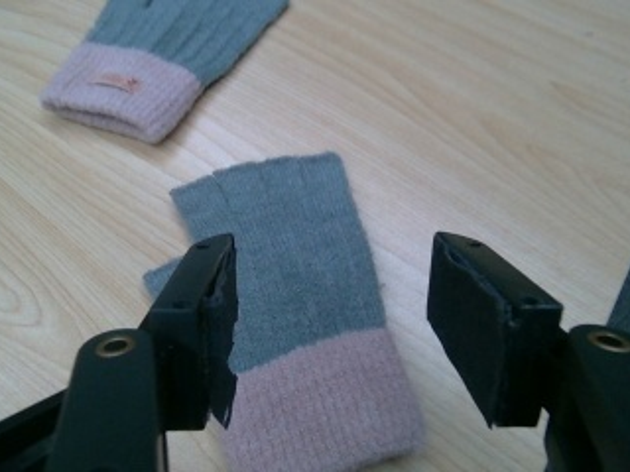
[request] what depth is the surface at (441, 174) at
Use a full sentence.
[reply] The camera is separated from the surface at (441, 174) by 24.5 centimeters.
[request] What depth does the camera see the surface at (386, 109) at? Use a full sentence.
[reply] Seen from the camera, the surface at (386, 109) lies at a depth of 26.3 centimeters.
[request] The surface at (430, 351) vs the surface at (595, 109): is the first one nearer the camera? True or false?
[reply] true
